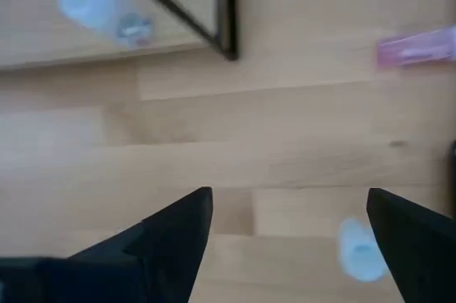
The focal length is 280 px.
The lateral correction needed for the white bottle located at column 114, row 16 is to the left.
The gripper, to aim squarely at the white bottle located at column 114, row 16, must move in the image up.
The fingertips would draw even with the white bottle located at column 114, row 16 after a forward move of 13 cm.
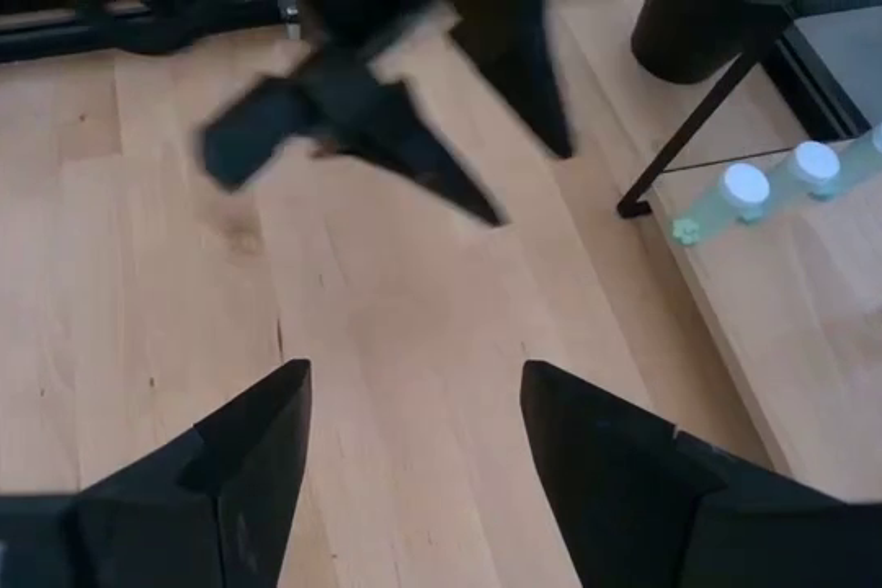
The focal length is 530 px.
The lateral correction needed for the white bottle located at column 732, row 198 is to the right.
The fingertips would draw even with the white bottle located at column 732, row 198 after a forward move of 21 cm.
